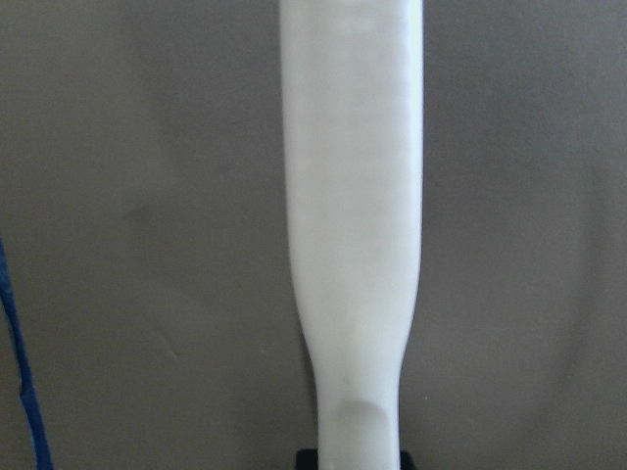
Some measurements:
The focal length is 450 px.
[request] closer one? point (353, 143) / point (248, 443)
A) point (248, 443)
B) point (353, 143)
[reply] B
[request] whether point (347, 225) is farther from the viewer than point (52, 73)
A) Yes
B) No
[reply] B
[request] In this picture, how far from the camera is point (144, 229)?
A) 15 in
B) 5 in
C) 25 in
D) 9 in
[reply] D
[request] Measure how far point (353, 143) and point (586, 137) are from each other.
A) 5 in
B) 3 in
[reply] A
[request] Has point (7, 411) got more than 15 in of space between it and the camera?
A) Yes
B) No
[reply] B
[request] How far from the camera would you say point (586, 137) is?
A) 8 in
B) 4 in
[reply] A
[request] In the actual world, point (347, 225) is how far from point (144, 229)?
A) 2 in
B) 1 in
C) 5 in
[reply] C
